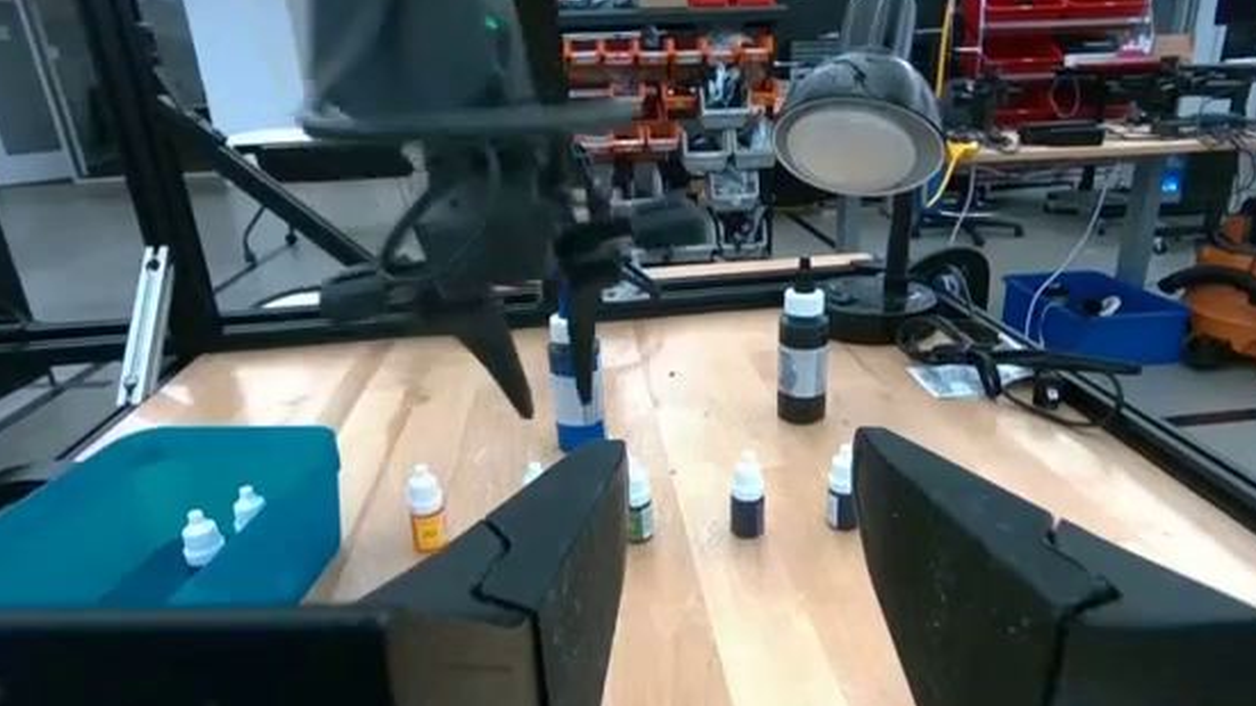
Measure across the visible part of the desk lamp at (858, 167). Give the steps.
Actual size ≈ 10.6 cm
Opposite edges: (807, 182), (943, 145)
Size in pixels = sqrt((943 - 807)^2 + (182 - 145)^2) = 141 px
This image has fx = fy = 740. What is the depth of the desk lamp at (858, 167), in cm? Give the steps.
Depth = focal length * actual size / size in pixels = 740 * 10.6 / 141 = 55.6 cm
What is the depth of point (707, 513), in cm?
43.8
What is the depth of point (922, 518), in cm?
8.3
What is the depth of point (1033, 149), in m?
2.24
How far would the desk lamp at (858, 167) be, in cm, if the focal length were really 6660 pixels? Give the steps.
Depth = focal length * actual size / size in pixels = 6660 * 10.6 / 141 = 500.7 cm
